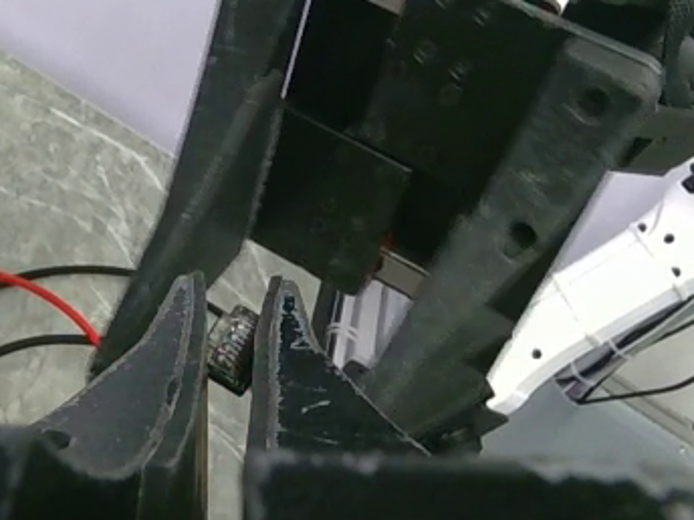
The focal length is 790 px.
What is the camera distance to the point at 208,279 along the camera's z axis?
21.4cm

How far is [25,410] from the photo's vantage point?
0.51 meters

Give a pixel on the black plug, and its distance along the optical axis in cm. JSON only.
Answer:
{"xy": [222, 355], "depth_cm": 10.6}

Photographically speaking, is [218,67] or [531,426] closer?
[218,67]

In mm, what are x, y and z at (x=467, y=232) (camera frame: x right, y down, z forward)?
(27, -6, 181)

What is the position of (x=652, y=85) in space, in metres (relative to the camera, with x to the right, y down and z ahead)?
(0.063, -0.036, 0.168)

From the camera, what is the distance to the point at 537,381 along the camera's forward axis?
0.56 m

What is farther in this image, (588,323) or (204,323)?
(588,323)

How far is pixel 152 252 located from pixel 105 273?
46.7 centimetres

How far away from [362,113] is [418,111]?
0.02m

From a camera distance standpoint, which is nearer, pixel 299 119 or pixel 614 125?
pixel 614 125

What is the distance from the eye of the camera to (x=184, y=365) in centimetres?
9.9

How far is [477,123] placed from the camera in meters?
0.20

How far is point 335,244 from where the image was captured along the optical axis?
23.2 centimetres

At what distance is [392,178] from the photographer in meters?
0.21

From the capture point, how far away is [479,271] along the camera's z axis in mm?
179

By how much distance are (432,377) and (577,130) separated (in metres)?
0.06

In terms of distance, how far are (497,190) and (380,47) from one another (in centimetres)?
5.2
